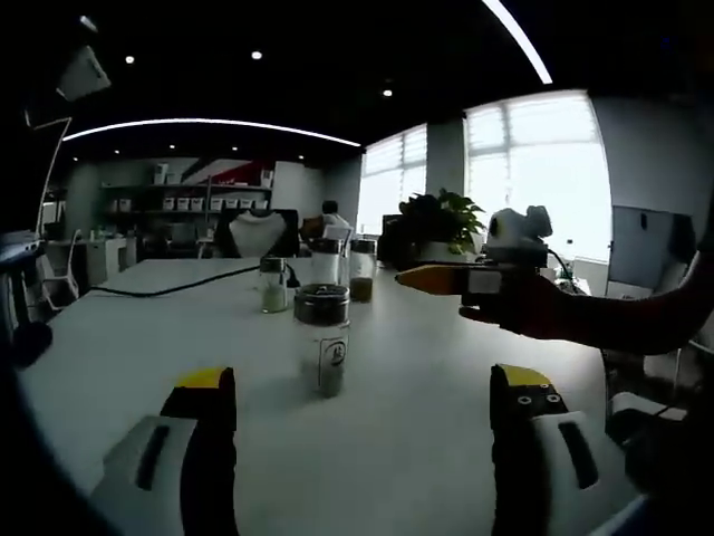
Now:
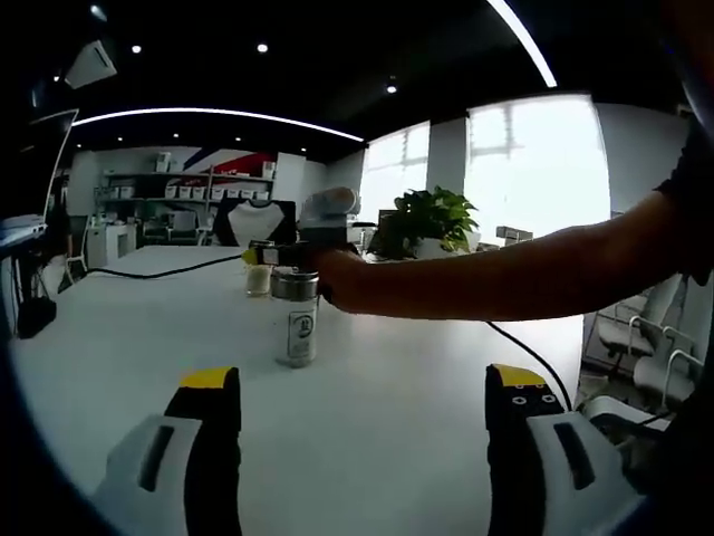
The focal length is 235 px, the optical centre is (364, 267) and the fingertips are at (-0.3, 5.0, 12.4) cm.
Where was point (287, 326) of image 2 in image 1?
[317, 354]
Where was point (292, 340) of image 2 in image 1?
[324, 368]
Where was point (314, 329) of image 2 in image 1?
[346, 356]
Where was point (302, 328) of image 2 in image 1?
[335, 356]
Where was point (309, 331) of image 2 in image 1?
[342, 358]
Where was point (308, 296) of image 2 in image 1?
[340, 320]
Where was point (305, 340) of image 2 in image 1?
[337, 367]
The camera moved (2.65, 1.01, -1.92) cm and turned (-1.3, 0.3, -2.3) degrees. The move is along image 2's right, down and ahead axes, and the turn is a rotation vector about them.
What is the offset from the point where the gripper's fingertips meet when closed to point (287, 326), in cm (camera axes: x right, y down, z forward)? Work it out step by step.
In image 1: (317, 354)
Lens distortion: too large to triangulate
Depth by eye ≈ 18.5 cm
Right of the camera ≈ -6.5 cm
Down from the camera ≈ 5.0 cm
Offset = (right, down, depth) − fingertips = (-6.5, 5.0, 18.5) − (-0.3, 5.0, 12.4) = (-6.2, 0.0, 6.1) cm
If I closed now, would that point be between the fingertips? no
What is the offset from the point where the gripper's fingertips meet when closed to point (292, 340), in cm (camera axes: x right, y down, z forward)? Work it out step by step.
In image 1: (324, 368)
Lens distortion: too large to triangulate
Depth by eye ≈ 18.8 cm
Right of the camera ≈ -6.2 cm
Down from the camera ≈ 6.2 cm
Offset = (right, down, depth) − fingertips = (-6.2, 6.2, 18.8) − (-0.3, 5.0, 12.4) = (-5.9, 1.2, 6.4) cm
If I closed now, would that point be between the fingertips? no
